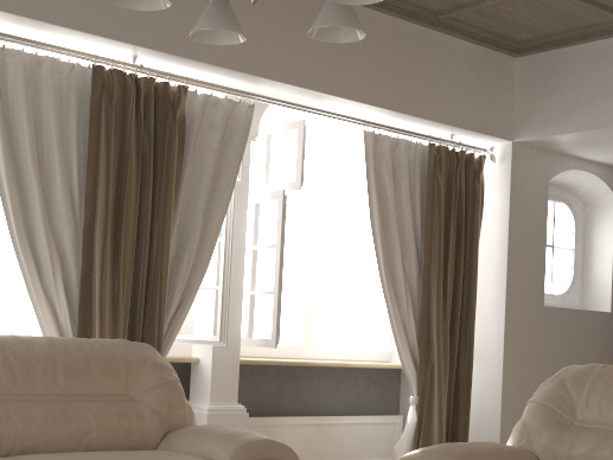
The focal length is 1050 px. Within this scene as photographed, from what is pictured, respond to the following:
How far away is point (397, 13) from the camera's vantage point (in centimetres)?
621

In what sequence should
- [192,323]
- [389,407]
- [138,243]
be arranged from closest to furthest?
[138,243] < [192,323] < [389,407]

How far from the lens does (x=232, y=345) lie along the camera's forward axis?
19.8 feet

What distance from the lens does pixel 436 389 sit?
21.1 feet

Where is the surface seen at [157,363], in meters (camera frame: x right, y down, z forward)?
(-0.63, 0.57, 4.42)

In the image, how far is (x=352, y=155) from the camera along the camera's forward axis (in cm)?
741

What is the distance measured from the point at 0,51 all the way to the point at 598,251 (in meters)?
4.73

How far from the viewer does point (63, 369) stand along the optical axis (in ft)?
13.5

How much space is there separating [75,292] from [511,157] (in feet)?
10.6

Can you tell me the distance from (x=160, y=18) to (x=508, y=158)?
109 inches

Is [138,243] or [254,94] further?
[254,94]

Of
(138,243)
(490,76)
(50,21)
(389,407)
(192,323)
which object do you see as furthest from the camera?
(389,407)

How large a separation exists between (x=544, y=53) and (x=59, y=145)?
11.0 feet

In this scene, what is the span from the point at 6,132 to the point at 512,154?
347 centimetres

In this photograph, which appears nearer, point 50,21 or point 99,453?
point 99,453

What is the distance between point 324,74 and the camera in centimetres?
588

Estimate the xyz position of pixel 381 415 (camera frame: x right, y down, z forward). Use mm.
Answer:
(524, 1302, 7328)

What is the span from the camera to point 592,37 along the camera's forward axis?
21.4ft

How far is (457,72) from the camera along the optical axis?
6.63 meters

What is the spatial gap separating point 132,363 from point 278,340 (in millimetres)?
1774

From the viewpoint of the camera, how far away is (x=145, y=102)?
5250 mm

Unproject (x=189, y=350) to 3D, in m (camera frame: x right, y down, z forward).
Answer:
(-0.71, 0.72, 6.28)

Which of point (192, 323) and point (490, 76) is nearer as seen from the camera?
point (192, 323)
